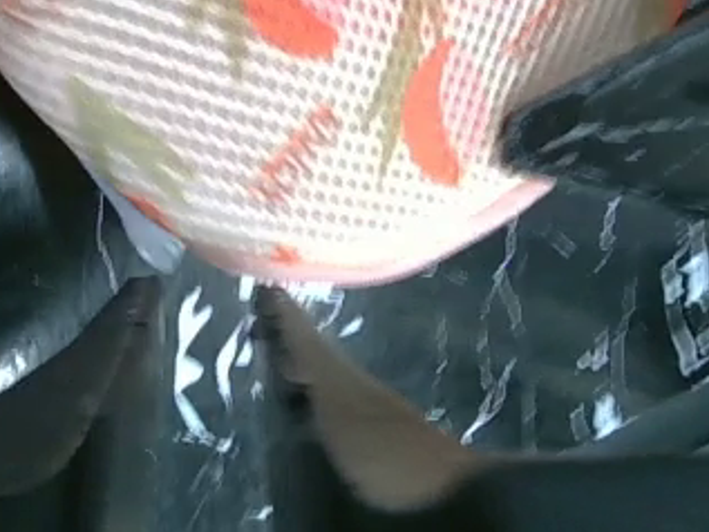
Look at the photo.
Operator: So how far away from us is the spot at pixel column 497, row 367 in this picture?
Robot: About 25.6 cm from the camera.
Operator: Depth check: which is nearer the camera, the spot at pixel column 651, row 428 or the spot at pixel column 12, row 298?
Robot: The spot at pixel column 12, row 298.
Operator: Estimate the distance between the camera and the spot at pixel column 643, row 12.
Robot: That's 18.9 cm.
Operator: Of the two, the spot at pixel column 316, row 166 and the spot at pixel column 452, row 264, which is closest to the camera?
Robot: Pretty sure it's the spot at pixel column 316, row 166.
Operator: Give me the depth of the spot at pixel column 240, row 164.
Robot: Its depth is about 14.3 cm.
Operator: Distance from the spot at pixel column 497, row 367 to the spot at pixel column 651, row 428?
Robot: roughly 8.0 cm
